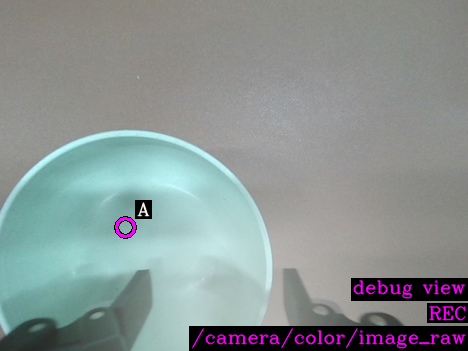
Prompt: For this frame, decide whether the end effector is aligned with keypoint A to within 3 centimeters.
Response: No

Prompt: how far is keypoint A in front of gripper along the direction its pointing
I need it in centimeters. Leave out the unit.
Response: 1.5

